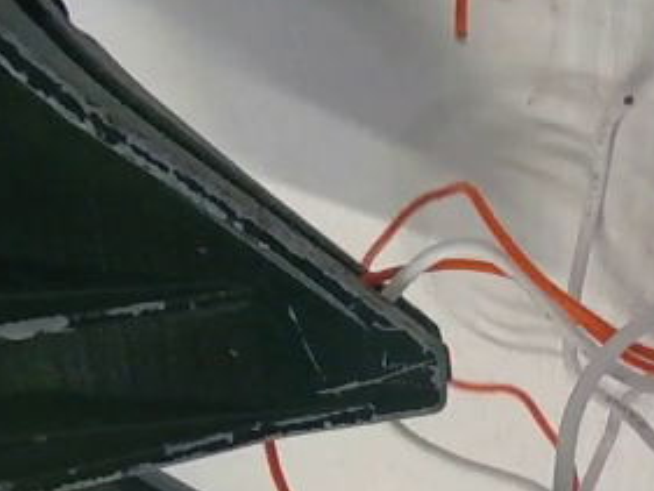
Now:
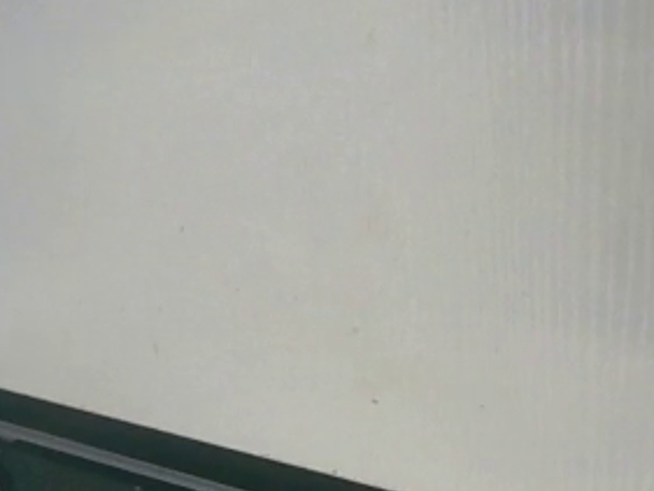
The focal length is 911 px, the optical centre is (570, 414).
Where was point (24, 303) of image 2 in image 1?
hidden
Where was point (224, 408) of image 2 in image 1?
out of view
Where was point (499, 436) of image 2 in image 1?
out of view
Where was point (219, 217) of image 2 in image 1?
hidden
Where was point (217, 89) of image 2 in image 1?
hidden
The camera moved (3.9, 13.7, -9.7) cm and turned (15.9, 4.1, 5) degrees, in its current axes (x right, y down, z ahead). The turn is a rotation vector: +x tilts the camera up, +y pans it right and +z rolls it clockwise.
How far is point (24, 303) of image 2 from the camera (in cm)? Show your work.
Match in image 1: hidden, so can't triangulate
Depth ≈ 41.9 cm
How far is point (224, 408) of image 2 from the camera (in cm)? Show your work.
Match in image 1: out of view, so can't triangulate
Depth ≈ 39.1 cm
